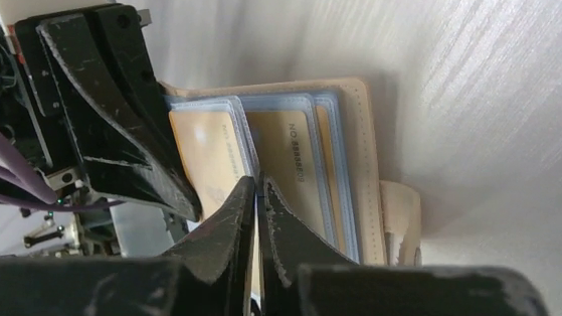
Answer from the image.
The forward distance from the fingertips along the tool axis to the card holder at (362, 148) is 6 mm.
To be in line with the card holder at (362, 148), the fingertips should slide 38 mm to the right.
